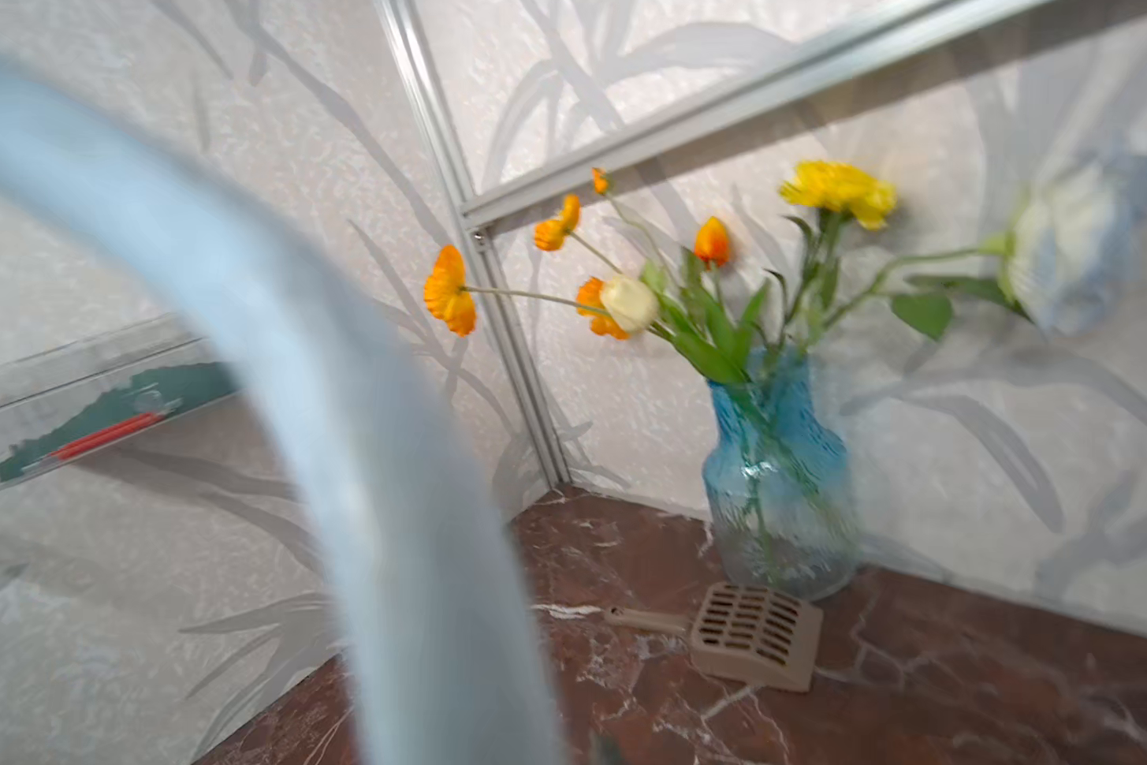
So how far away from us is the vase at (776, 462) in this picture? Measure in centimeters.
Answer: Around 44.9 centimeters.
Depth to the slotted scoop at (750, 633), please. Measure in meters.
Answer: I'd say 0.438 meters.
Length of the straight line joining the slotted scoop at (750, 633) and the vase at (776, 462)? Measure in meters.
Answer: Roughly 0.134 meters in a straight line.
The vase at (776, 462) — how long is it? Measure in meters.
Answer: close to 0.192 meters
